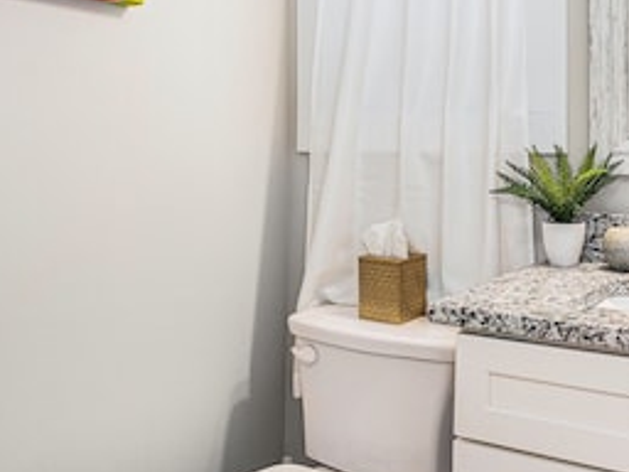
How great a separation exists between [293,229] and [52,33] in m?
0.91

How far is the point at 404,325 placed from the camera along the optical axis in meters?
1.74

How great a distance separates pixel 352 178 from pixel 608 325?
38.8 inches

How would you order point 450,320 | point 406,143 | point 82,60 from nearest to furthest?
point 450,320
point 82,60
point 406,143

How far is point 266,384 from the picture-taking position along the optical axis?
2221mm

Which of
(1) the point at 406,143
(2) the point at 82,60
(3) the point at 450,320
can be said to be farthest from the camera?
(1) the point at 406,143

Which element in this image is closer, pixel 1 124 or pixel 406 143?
pixel 1 124

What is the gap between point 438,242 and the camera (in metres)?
1.94

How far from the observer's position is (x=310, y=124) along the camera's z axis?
2.14 m

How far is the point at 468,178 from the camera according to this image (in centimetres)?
186

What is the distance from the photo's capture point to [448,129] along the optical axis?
188 centimetres

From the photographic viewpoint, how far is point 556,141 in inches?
69.0

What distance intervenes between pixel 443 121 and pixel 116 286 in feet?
2.83

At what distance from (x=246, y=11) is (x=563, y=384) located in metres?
1.30

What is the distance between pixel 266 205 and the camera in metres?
2.18

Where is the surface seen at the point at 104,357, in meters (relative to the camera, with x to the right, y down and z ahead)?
(-0.45, 0.26, 1.77)

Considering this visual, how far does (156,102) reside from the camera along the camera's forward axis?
1.82m

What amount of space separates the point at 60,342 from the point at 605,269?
1159 mm

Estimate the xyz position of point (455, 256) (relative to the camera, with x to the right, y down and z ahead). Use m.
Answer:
(0.35, 0.05, 1.89)

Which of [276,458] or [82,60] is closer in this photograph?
[82,60]

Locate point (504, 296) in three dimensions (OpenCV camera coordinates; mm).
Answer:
(346, 105, 1391)

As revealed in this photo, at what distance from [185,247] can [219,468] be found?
59 centimetres
